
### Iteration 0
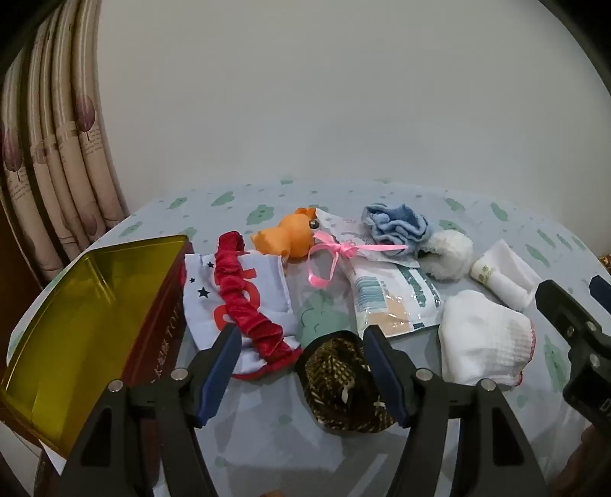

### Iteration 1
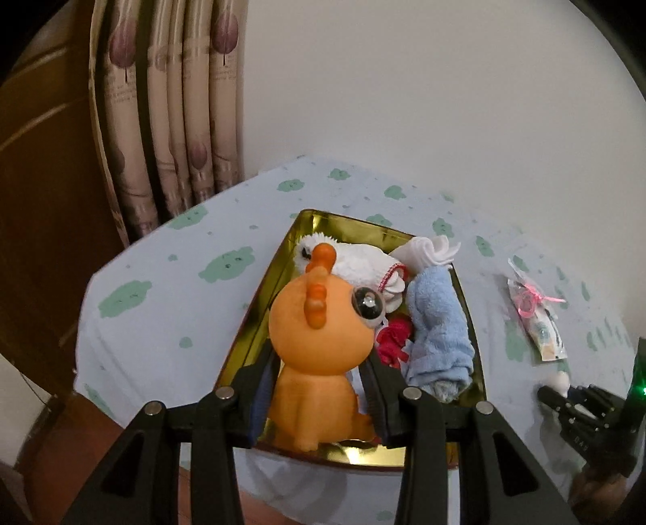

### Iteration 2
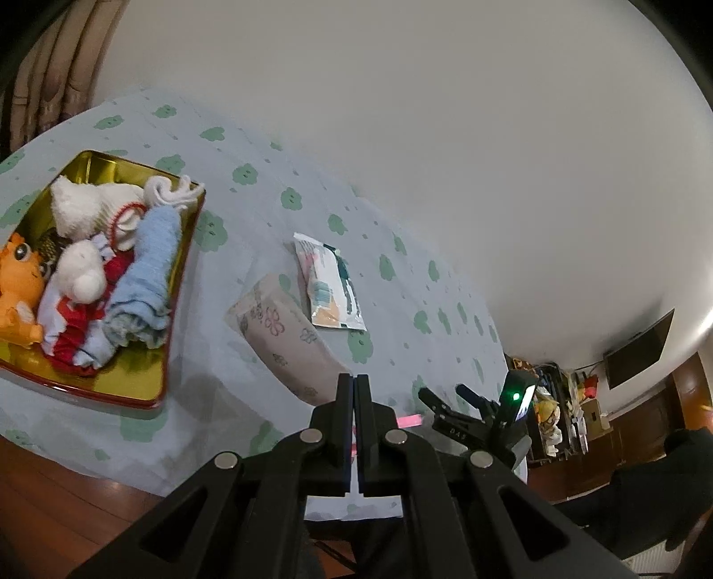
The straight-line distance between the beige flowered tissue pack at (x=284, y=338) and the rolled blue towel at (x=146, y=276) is 12.1 cm.
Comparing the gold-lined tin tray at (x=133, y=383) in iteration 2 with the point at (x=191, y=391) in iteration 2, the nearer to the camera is the gold-lined tin tray at (x=133, y=383) in iteration 2.
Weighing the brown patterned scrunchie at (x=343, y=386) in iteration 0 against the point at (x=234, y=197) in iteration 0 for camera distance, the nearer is the brown patterned scrunchie at (x=343, y=386) in iteration 0.
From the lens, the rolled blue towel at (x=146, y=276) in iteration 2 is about 16.1 cm away.
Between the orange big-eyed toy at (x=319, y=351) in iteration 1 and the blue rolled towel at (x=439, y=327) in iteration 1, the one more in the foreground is the orange big-eyed toy.
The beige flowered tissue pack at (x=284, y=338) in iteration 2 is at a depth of 15.0 cm.
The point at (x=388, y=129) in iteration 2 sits 50.7 cm from the camera.
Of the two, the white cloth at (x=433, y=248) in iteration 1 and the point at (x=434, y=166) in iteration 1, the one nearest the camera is the white cloth at (x=433, y=248) in iteration 1.
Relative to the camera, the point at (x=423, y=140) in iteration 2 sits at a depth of 52.0 cm.
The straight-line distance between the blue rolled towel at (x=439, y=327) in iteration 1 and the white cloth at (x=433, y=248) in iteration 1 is 8.1 cm.
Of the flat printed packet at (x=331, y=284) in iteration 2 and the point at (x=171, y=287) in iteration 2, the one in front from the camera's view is the point at (x=171, y=287) in iteration 2.
